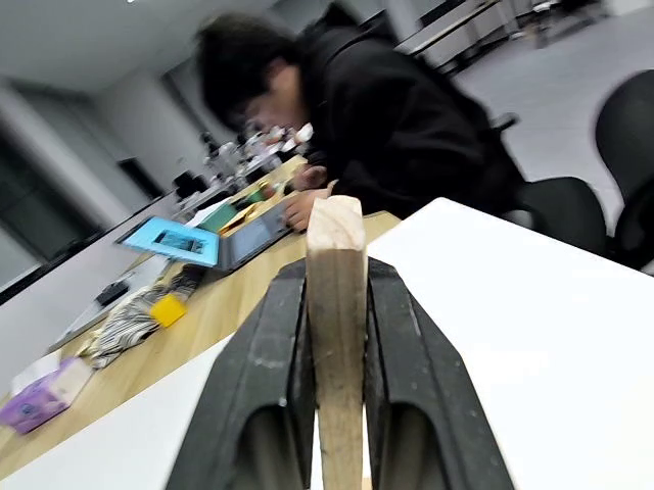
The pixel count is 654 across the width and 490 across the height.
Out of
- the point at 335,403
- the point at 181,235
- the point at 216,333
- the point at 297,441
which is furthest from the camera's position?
the point at 181,235

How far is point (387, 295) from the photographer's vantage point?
2.89 inches

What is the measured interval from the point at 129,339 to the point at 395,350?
31.75 inches

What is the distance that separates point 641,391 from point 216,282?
753 millimetres

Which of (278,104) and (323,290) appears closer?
(323,290)

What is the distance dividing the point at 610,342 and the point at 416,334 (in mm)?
203

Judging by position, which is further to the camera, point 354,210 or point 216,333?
point 216,333

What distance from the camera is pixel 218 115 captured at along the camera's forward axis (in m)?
0.737

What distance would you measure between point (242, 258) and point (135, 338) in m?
0.292

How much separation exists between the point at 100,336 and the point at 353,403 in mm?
878

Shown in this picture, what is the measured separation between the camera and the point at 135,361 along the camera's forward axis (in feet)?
2.020

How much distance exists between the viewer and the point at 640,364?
6.76 inches

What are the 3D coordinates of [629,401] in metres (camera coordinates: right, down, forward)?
(0.157, 0.077, 0.161)

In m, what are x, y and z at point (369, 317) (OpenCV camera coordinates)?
(0.008, 0.014, 0.070)

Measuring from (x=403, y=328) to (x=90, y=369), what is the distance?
0.884m

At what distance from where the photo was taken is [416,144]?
1.735ft

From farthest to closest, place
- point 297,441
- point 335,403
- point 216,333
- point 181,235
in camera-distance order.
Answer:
point 181,235, point 216,333, point 335,403, point 297,441

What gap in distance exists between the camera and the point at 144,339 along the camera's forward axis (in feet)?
2.280

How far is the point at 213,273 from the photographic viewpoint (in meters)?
0.850

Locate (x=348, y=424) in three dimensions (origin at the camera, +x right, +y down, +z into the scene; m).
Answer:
(0.004, 0.046, 0.084)

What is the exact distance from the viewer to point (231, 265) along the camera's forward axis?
775 millimetres

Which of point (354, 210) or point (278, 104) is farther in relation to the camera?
point (278, 104)

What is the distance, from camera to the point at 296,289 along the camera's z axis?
2.99 inches
